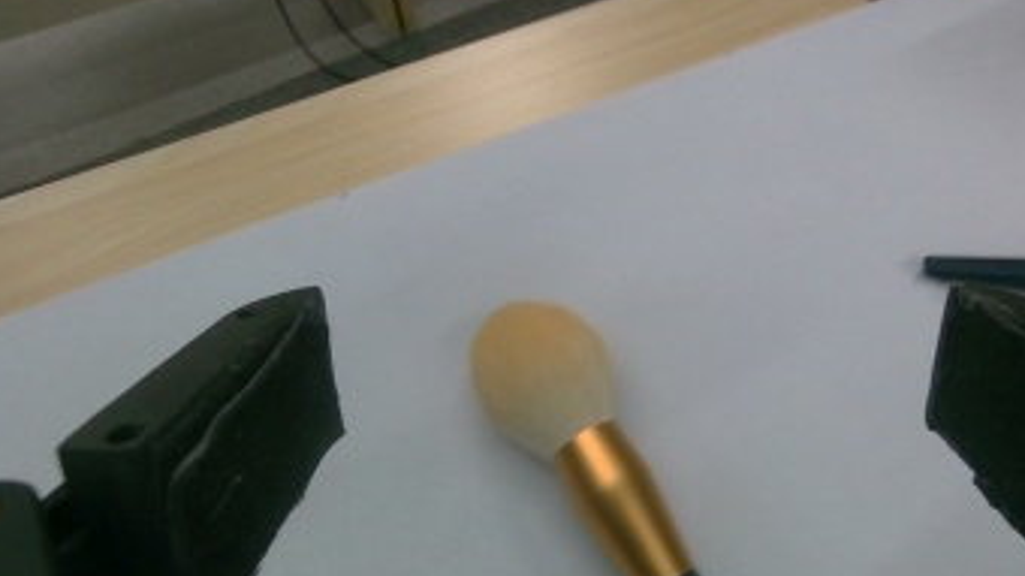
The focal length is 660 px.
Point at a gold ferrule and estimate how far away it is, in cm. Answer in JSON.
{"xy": [604, 471], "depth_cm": 18.2}
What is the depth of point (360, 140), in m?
0.329
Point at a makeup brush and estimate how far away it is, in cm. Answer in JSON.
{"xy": [538, 354], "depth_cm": 19.4}
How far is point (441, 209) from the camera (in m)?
0.275
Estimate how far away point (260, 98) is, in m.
1.349
